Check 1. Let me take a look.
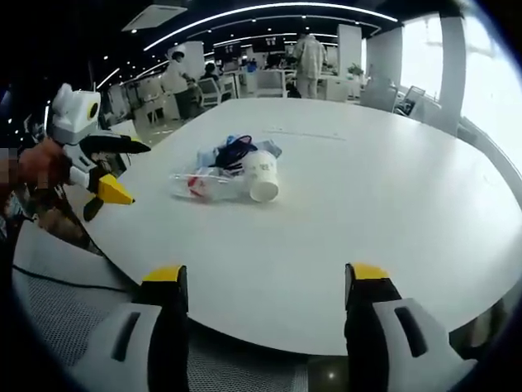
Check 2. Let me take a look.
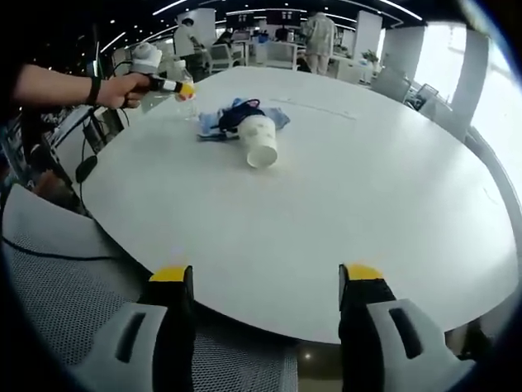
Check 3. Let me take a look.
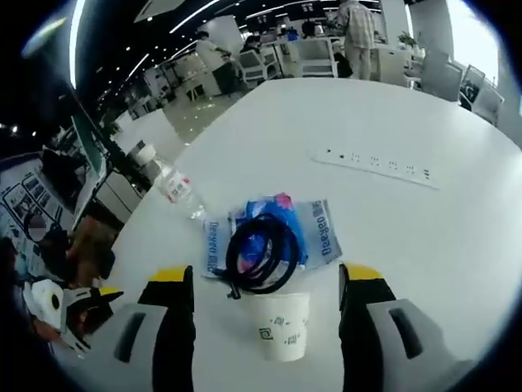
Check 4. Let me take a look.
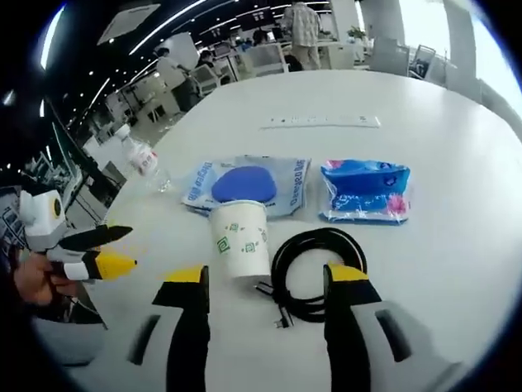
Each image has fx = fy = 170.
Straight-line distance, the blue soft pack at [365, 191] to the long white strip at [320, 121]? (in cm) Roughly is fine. The blue soft pack at [365, 191] and the long white strip at [320, 121] are 23 cm apart.
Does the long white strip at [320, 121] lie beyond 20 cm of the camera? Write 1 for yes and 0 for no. 1
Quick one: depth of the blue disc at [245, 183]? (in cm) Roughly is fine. Measured from the camera, the blue disc at [245, 183] is 27 cm away.
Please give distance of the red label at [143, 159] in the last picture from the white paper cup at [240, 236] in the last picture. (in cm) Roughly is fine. In the real scene, the red label at [143, 159] in the last picture and the white paper cup at [240, 236] in the last picture are separated by 27 cm, point to point.
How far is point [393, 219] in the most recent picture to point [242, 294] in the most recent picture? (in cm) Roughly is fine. The straight-line distance between point [393, 219] in the most recent picture and point [242, 294] in the most recent picture is 21 cm.
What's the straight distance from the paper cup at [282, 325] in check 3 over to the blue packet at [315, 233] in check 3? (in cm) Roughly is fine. distance from the paper cup at [282, 325] in check 3 to the blue packet at [315, 233] in check 3 is roughly 14 cm
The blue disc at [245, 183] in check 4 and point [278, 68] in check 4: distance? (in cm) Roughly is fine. The straight-line distance between the blue disc at [245, 183] in check 4 and point [278, 68] in check 4 is 220 cm.
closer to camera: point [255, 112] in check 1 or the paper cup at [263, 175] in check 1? Point [255, 112] in check 1 and the paper cup at [263, 175] in check 1 differ in depth, and the closer of them is the paper cup at [263, 175] in check 1.
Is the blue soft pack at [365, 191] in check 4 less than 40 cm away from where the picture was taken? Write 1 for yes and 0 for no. 1
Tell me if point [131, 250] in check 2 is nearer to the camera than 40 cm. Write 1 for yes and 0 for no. 1
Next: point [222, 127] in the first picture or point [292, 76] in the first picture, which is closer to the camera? Of point [222, 127] in the first picture and point [292, 76] in the first picture, nearest the camera position is point [222, 127] in the first picture.
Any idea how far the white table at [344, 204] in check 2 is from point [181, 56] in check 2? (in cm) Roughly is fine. The 3D distance between the white table at [344, 204] in check 2 and point [181, 56] in check 2 comes to 389 cm.
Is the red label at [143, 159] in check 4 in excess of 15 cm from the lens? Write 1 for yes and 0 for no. 1
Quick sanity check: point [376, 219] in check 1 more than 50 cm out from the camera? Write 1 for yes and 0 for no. 0
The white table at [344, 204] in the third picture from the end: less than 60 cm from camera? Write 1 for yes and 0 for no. 1
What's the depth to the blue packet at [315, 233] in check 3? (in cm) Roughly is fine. Relative to the camera, the blue packet at [315, 233] in check 3 sits at a depth of 24 cm.
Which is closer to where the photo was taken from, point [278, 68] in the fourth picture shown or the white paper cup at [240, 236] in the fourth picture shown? From the camera's viewpoint, the closer of point [278, 68] in the fourth picture shown and the white paper cup at [240, 236] in the fourth picture shown is the white paper cup at [240, 236] in the fourth picture shown.
